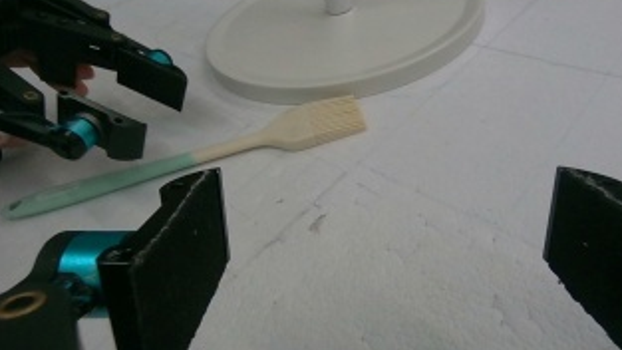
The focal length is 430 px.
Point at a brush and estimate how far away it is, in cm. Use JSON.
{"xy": [219, 150], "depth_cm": 23.8}
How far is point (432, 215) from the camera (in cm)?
18.3
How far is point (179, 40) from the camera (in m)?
0.366
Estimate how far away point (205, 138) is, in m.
0.255
